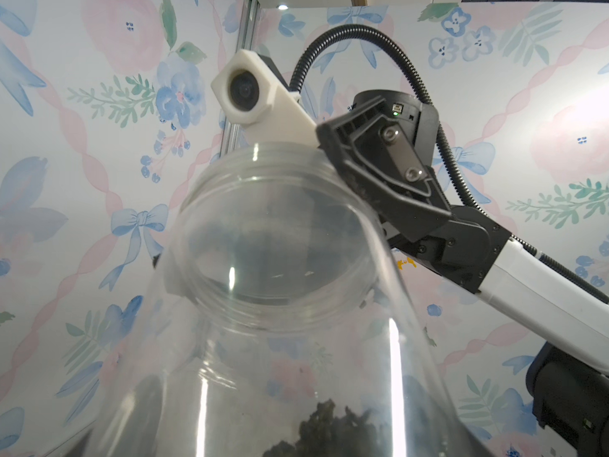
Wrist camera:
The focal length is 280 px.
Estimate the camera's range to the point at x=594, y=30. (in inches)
21.9
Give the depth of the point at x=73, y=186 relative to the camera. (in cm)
43.2
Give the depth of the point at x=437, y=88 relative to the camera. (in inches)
24.8
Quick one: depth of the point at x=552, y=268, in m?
0.246
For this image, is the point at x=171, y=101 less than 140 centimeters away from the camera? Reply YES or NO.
YES
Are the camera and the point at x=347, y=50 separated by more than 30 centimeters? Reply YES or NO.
YES
